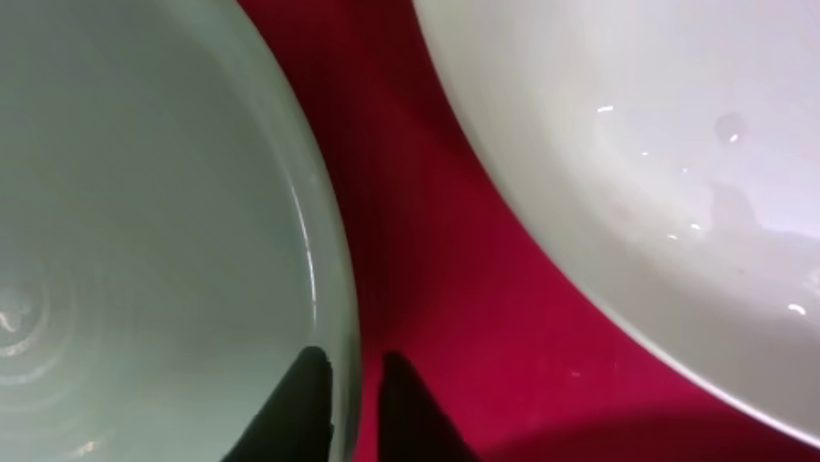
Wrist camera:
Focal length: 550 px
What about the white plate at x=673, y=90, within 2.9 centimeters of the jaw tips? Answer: No.
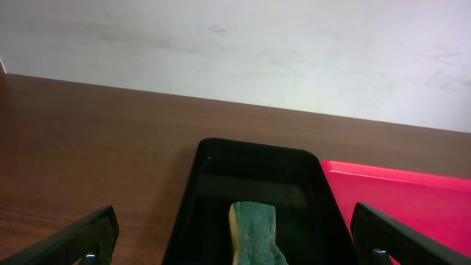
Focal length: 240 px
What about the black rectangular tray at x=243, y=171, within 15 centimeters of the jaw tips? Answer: No.
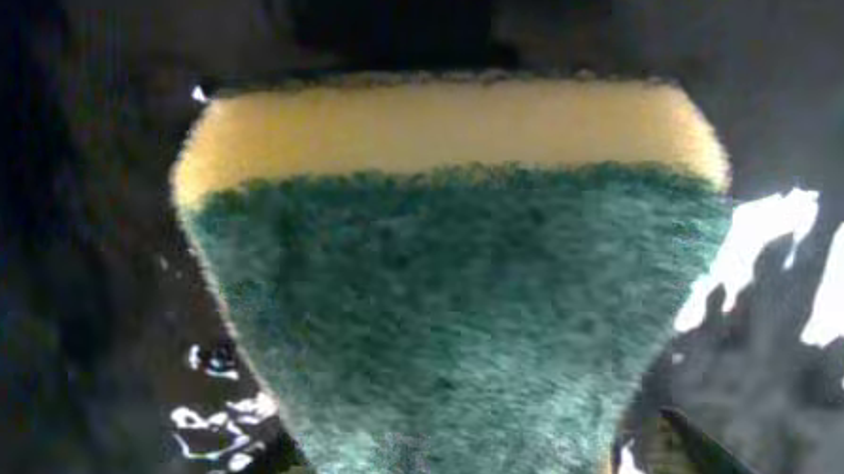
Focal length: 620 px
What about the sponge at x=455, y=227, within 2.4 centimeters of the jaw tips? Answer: No.
